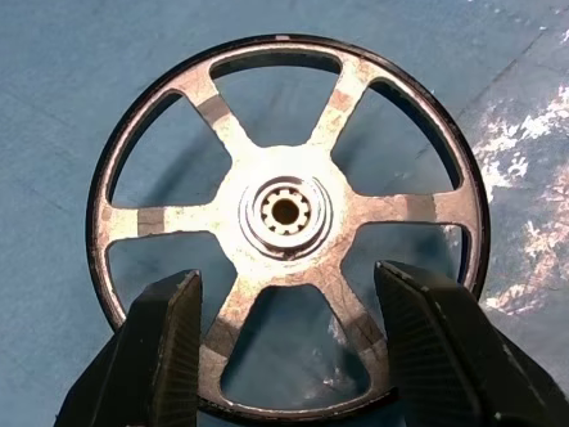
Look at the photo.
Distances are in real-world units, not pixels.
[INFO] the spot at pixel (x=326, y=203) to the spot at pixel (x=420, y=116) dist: 0.031 metres.
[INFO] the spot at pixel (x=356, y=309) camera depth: 0.102 metres.
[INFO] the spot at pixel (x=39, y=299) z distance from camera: 0.132 metres.
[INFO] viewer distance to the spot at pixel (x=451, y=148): 0.114 metres.
